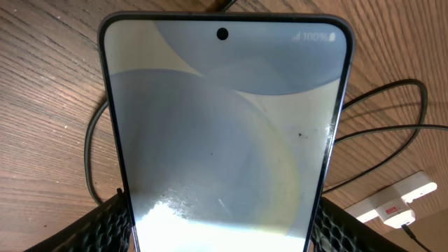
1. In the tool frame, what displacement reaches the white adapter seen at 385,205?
Right: 29.0 cm / down: 23.4 cm / forward: 23.2 cm.
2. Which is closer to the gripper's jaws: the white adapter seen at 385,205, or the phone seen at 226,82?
The phone.
